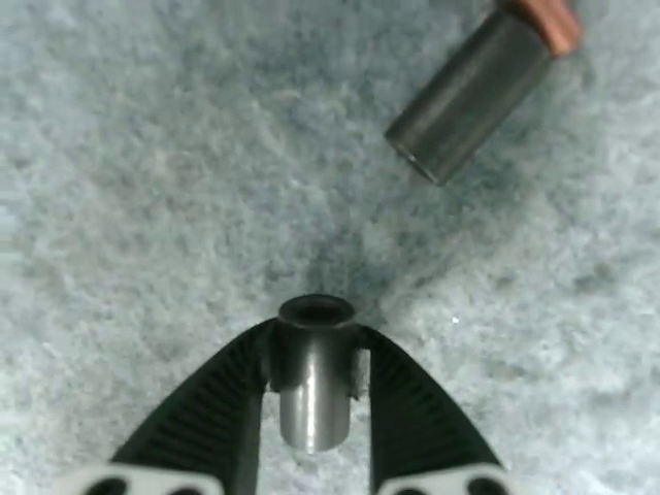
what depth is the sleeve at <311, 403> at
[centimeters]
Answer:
Its depth is about 10.6cm.
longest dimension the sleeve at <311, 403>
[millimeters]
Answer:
Probably 37mm.
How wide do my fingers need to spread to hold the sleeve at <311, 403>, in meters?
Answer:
Something like 0.020m.
